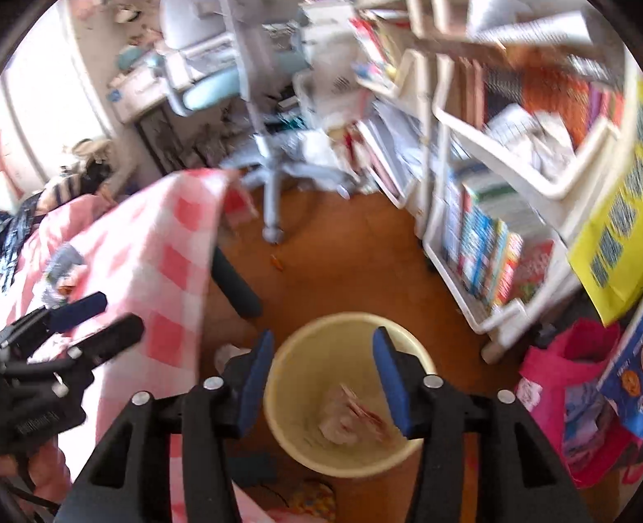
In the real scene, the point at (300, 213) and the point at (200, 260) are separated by 61 centimeters, point to point.
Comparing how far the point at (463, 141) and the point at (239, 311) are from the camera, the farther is the point at (239, 311).
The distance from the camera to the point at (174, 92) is 56 centimeters.
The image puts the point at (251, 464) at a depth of 41 centimeters.
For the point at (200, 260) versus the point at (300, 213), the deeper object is the point at (300, 213).
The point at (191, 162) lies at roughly 126 centimeters from the camera.
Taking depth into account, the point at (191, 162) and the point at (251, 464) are 146 centimeters apart.
